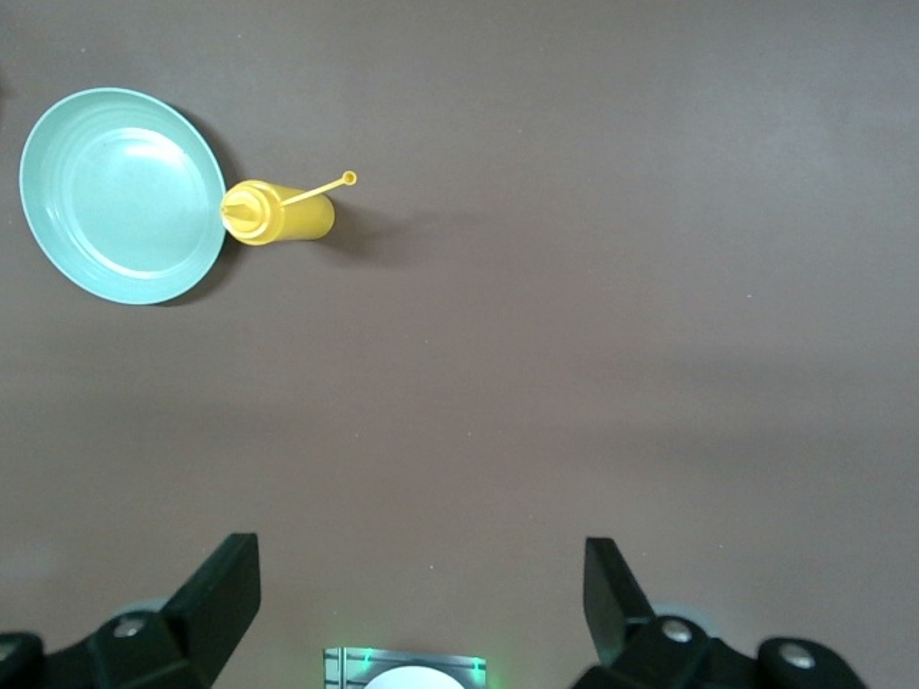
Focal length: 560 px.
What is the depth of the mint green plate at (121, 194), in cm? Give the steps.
Actual size ≈ 19.8 cm
Edges: (122, 89), (122, 302)
Apparent size = 302 - 89 = 213 px
Depth = focal length · actual size / apparent size = 560 · 19.8 / 213 = 52.1 cm
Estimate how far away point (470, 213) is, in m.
0.538
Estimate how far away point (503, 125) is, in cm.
51.9
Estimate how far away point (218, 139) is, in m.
0.530
